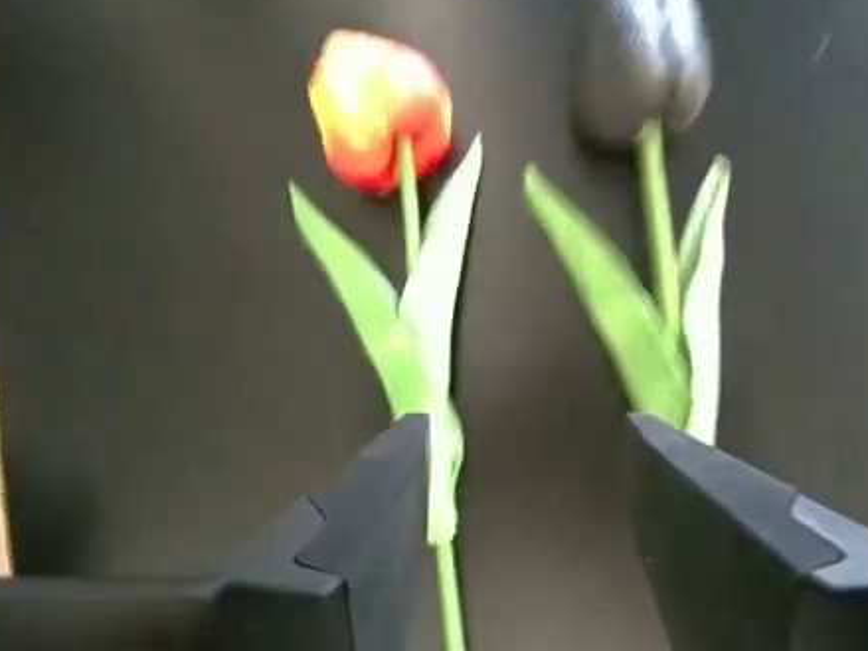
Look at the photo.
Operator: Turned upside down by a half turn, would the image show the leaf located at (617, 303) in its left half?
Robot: Yes
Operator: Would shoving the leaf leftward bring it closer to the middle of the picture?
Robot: Yes
